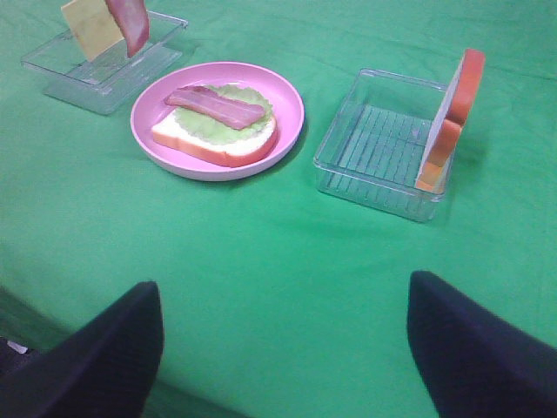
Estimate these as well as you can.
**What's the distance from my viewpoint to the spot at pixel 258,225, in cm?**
44.4

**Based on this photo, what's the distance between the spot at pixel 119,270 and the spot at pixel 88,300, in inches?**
1.5

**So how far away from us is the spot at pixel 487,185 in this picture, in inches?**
19.0

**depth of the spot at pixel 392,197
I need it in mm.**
441

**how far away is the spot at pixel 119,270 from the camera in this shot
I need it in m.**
0.411

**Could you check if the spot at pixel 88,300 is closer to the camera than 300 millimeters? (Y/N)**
N

